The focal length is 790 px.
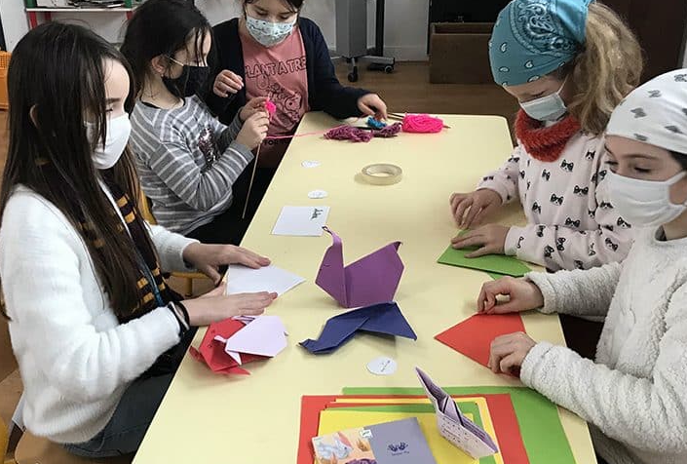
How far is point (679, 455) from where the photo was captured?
3.68ft

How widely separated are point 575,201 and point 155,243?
2.82 ft

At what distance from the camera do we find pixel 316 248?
153 cm

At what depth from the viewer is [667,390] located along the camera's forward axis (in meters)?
1.02

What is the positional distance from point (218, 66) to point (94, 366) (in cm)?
134

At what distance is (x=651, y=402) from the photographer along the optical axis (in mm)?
1029

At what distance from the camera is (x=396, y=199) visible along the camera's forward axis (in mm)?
1739

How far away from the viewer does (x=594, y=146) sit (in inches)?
59.1

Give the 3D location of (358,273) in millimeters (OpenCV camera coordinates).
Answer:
(25, 71, 1344)

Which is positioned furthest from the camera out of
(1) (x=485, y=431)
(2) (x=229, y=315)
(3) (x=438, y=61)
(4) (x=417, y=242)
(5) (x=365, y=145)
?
(3) (x=438, y=61)

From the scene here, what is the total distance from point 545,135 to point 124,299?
2.83 ft

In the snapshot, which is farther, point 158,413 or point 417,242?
point 417,242

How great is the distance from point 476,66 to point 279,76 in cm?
251

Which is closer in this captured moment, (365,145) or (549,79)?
(549,79)

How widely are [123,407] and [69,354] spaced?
8.9 inches

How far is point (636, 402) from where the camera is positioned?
104cm

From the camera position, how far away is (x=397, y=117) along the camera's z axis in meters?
2.23

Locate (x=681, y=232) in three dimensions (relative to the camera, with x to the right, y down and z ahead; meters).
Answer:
(0.48, 0.00, 1.13)

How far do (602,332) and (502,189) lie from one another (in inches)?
19.3

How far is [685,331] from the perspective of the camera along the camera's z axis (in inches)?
40.3

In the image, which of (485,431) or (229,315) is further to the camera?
(229,315)

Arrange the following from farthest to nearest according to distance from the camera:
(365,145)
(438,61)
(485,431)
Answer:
1. (438,61)
2. (365,145)
3. (485,431)

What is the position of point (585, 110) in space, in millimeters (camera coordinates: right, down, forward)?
(455, -229, 1487)
